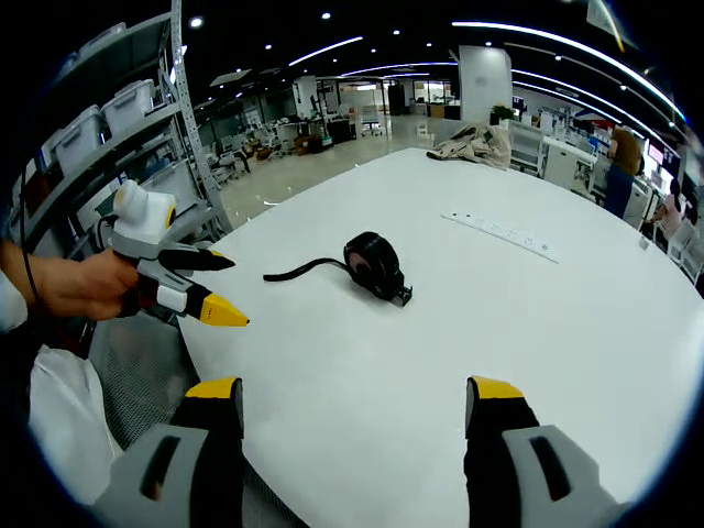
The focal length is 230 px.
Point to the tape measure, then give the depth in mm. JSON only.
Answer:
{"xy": [376, 265], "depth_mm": 314}

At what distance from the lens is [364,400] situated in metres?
0.239

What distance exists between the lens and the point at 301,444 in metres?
0.203

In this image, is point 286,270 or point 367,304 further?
point 286,270

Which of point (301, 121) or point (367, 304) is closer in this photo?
point (367, 304)

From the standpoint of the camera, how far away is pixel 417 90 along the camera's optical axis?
4.893 metres

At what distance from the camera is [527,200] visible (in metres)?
0.553

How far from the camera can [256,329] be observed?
33.4 cm

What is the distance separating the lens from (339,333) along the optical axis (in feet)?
1.031

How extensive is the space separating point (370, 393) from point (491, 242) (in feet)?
1.234

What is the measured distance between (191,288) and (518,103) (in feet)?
21.669

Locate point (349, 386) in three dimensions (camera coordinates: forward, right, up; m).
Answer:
(0.255, -0.008, -0.138)

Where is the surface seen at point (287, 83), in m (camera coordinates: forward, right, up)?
(4.710, -1.913, 5.252)

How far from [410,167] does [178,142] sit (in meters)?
1.420

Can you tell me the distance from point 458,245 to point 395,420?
338mm

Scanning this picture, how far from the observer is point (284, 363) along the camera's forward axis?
0.286 metres

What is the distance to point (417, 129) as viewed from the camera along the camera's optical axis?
4713mm

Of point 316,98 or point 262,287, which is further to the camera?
point 316,98
